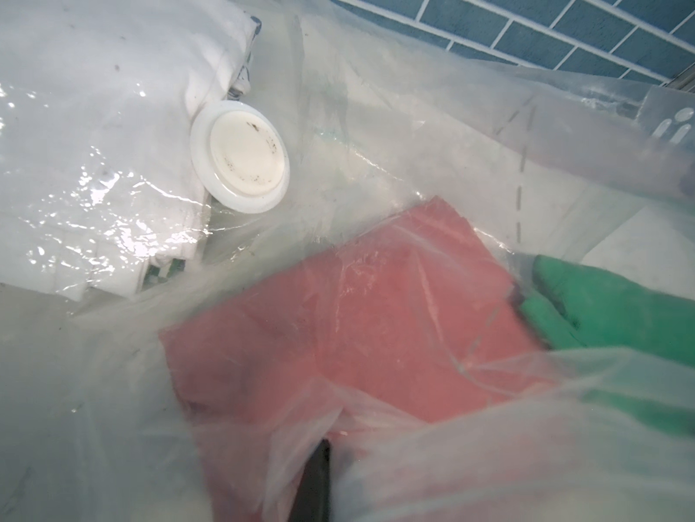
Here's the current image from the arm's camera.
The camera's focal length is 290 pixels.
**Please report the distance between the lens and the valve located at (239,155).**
Maybe 139 millimetres.

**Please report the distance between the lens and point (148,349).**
Maybe 134 millimetres.

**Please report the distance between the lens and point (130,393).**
Maybe 128 millimetres.

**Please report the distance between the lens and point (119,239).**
Maybe 115 millimetres.

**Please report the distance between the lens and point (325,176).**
Maybe 221 millimetres.

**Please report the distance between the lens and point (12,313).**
Maybe 125 millimetres.

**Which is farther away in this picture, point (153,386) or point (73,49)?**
point (153,386)

